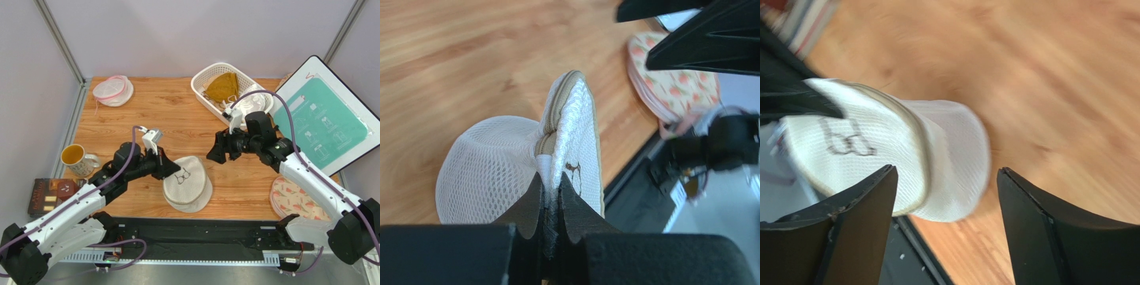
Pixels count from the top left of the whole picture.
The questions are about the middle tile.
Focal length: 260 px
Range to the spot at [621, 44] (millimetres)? I'd say 497 mm.
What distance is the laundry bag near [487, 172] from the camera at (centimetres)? Approximately 17.7 cm.
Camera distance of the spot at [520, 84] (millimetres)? Maybe 340 mm.
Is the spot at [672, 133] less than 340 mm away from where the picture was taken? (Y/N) N
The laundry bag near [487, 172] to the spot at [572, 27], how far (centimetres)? Estimated: 32.8 cm.
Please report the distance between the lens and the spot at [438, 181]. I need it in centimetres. It's roughly 24.2 cm from the lens.
